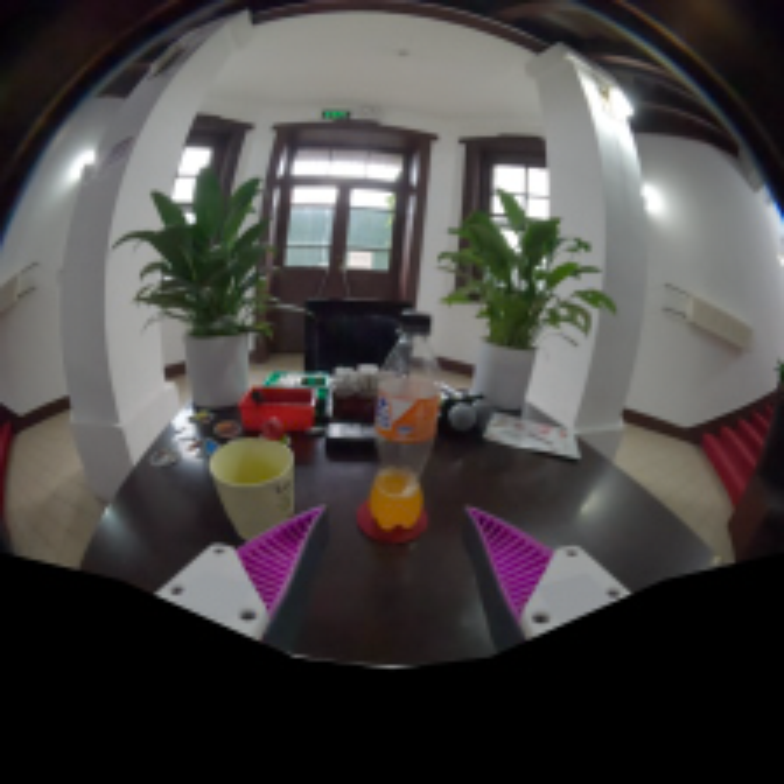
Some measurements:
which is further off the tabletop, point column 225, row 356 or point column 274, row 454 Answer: point column 225, row 356
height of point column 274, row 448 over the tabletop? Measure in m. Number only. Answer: 0.090
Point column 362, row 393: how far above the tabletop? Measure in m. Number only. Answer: 0.044
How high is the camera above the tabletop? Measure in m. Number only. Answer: 0.270
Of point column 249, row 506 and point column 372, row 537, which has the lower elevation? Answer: point column 372, row 537
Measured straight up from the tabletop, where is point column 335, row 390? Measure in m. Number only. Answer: 0.048
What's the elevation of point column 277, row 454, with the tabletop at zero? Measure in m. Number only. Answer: 0.084
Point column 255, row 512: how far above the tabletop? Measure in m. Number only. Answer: 0.054
